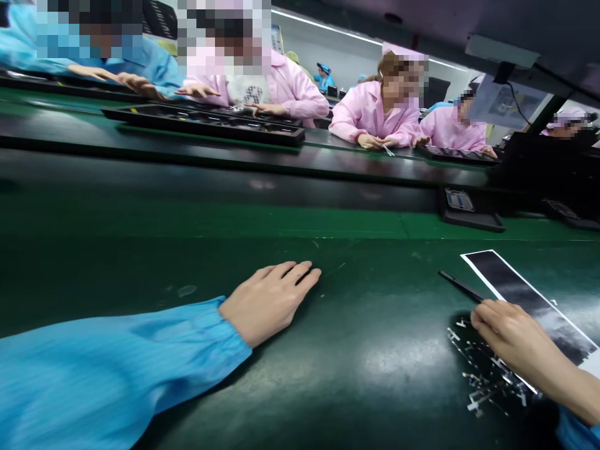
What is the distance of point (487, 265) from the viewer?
0.240m

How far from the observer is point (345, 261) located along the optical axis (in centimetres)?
29.8

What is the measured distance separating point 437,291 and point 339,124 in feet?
3.393

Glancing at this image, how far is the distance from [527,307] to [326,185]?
1.229 m

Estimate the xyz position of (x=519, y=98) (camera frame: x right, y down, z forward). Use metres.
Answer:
(0.736, -0.634, 0.439)

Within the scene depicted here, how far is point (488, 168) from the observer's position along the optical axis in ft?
2.245

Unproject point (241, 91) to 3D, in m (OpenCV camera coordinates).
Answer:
(-0.232, -0.798, 1.093)

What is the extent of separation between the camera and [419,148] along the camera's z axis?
80.4cm

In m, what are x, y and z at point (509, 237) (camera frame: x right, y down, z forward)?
(0.435, 0.038, 0.286)

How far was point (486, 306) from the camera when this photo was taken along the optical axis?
15.7 centimetres

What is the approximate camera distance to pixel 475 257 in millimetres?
258

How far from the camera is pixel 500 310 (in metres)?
0.140

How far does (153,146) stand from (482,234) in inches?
58.64

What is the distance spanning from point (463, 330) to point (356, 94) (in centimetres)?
120.2

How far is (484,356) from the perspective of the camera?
153mm

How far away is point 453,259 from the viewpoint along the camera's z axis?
26.3cm

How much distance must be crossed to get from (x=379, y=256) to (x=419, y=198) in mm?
1147

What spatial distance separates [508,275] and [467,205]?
0.907 feet
